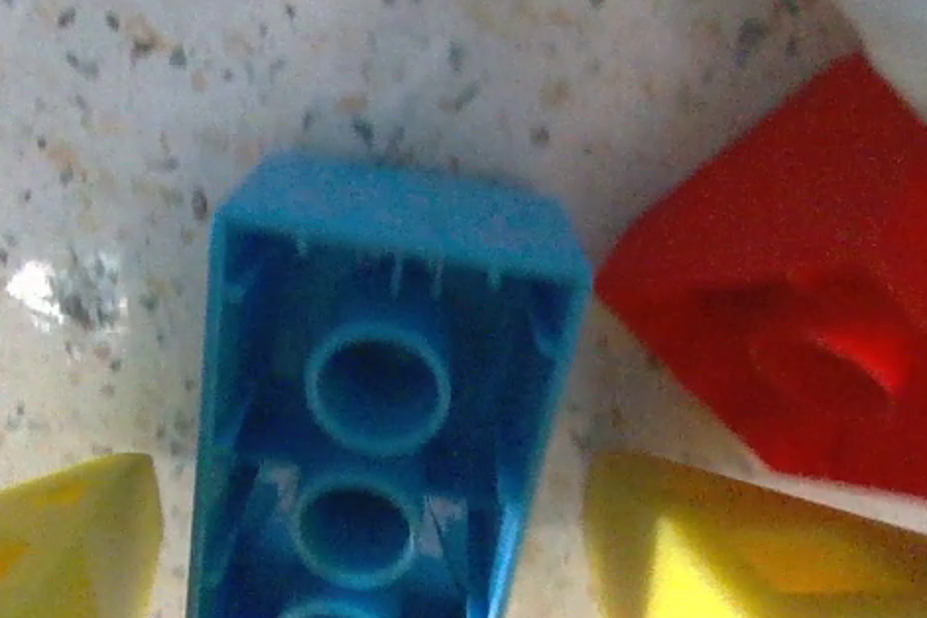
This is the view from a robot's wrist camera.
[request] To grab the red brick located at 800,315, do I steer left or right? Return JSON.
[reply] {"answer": "right"}
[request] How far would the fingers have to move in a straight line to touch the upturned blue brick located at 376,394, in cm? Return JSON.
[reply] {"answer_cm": 2.3}
